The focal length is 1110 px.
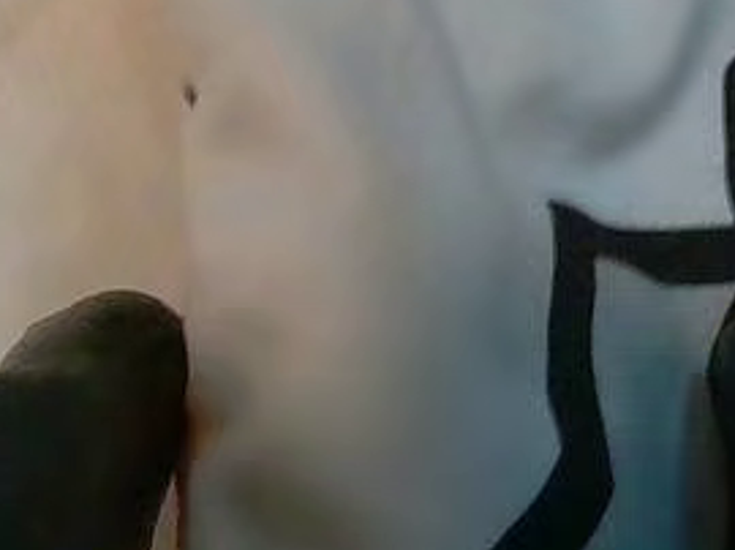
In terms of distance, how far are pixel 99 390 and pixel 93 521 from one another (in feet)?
0.04

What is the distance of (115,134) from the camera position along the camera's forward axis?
0.374 feet

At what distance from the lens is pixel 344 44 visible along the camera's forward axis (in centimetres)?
8.9

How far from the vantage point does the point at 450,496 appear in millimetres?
88

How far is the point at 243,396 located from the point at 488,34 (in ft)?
0.12

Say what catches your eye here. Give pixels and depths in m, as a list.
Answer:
- blanket (518, 134): 0.098 m

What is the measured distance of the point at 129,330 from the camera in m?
0.09

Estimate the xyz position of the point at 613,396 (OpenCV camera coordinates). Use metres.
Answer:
(0.021, 0.010, 0.096)

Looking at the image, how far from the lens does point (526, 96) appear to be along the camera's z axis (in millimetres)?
98

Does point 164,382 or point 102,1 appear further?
point 102,1

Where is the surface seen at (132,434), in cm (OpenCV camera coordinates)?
(-1.8, 1.2, 8.3)

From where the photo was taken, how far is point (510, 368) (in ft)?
0.30

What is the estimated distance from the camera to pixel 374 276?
0.09m

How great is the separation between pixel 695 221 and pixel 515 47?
0.02 metres

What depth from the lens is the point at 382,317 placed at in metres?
0.09

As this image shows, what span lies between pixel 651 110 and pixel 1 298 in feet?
0.22

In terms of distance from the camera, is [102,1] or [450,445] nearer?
[450,445]
